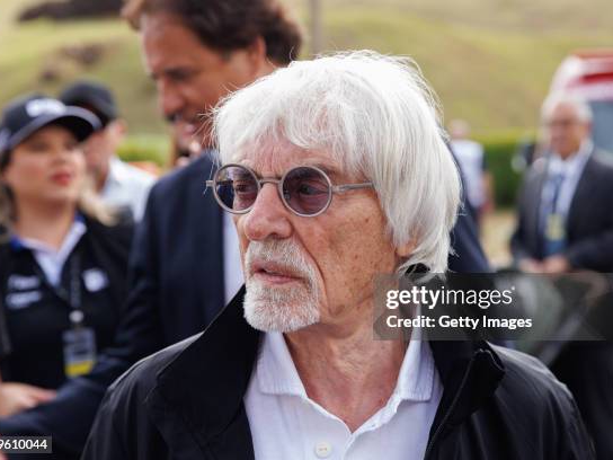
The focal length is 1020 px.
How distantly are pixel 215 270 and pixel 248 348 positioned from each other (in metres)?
0.70

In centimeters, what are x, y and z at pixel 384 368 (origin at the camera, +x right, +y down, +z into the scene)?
(16, 29, 213)

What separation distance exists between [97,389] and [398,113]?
1284 millimetres

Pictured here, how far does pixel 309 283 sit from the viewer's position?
6.67 ft

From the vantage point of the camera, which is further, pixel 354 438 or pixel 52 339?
pixel 52 339

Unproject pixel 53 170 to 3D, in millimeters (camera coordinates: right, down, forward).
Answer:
(-1032, -241, 4165)

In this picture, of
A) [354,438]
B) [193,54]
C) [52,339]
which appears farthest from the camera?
[52,339]

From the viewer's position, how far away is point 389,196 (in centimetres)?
205

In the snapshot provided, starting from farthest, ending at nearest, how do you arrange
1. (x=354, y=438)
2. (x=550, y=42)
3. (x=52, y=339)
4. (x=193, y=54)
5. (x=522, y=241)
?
1. (x=550, y=42)
2. (x=522, y=241)
3. (x=52, y=339)
4. (x=193, y=54)
5. (x=354, y=438)

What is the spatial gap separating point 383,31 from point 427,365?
1501 inches

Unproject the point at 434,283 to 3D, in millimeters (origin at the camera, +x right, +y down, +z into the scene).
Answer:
(271, 113, 2161)

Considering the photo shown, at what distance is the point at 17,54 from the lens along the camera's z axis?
4628 centimetres

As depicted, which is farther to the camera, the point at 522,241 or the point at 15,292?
the point at 522,241

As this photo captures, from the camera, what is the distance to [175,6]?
3.02m

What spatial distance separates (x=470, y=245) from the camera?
2711 millimetres

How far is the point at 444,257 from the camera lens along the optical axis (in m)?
2.24

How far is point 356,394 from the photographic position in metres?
2.09

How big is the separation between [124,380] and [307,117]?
0.66m

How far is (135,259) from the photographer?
293 centimetres

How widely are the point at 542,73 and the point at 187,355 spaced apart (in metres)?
35.7

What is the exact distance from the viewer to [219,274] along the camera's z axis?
9.13ft

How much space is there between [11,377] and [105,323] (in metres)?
0.38

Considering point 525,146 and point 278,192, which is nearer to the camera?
point 278,192
